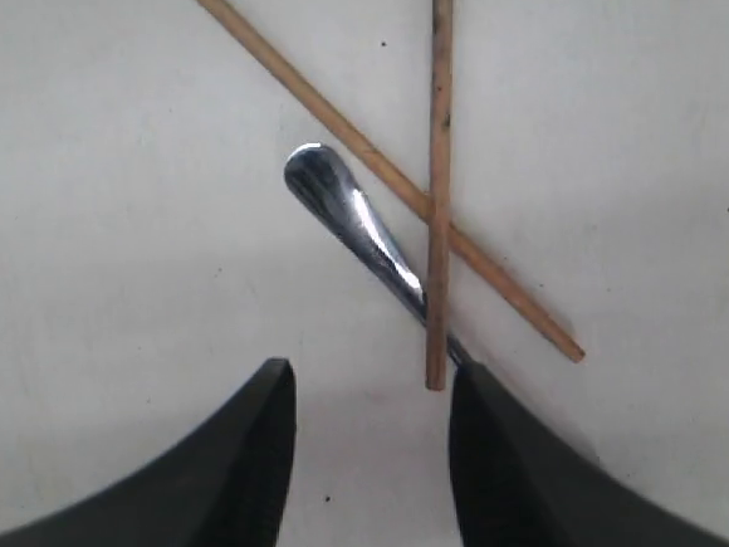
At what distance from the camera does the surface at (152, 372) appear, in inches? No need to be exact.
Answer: Around 8 in.
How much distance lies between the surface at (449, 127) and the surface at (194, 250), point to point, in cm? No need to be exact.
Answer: Around 9 cm.
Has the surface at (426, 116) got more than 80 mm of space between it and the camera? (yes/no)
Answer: Yes.
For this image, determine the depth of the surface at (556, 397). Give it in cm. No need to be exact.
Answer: Around 21 cm.
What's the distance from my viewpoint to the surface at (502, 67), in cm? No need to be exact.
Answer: Around 19 cm.
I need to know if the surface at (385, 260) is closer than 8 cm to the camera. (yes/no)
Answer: No.
